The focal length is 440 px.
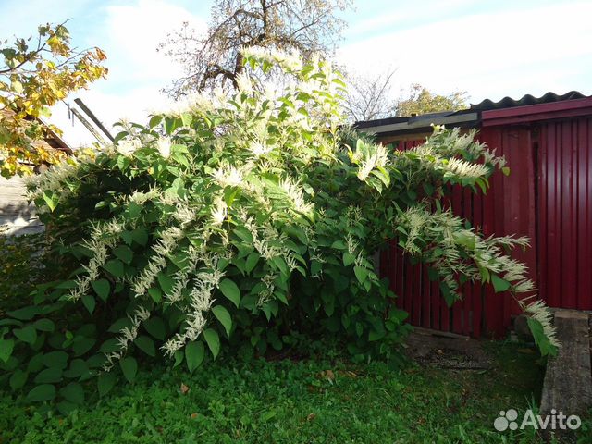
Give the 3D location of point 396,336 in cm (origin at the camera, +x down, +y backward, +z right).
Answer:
(96, -373, 84)

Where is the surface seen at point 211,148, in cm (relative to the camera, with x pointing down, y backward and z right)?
(-59, -356, -68)

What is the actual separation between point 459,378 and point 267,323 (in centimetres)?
165

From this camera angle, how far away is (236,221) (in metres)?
2.72

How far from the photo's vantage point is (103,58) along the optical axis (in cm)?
525

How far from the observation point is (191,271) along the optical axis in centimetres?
266

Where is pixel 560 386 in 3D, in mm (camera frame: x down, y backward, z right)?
(1123, -3035, 1806)

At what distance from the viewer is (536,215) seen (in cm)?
461

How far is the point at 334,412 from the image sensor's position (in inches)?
115

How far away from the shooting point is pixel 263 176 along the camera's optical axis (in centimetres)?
296

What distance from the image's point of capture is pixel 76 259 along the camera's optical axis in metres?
3.92

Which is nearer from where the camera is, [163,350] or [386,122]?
[163,350]

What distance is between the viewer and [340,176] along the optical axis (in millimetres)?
3771

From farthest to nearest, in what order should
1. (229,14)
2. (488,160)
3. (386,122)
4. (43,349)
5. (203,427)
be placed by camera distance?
(229,14)
(386,122)
(488,160)
(43,349)
(203,427)

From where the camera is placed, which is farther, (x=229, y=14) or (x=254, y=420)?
(x=229, y=14)

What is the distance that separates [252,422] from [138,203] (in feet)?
5.20

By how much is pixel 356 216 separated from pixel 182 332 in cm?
154

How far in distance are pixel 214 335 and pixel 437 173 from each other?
2.32 meters

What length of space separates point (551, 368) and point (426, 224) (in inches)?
54.2

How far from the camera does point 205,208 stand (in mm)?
2654

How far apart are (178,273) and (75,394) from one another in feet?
3.58

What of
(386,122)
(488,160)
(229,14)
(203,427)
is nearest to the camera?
(203,427)

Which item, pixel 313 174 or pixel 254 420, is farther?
pixel 313 174
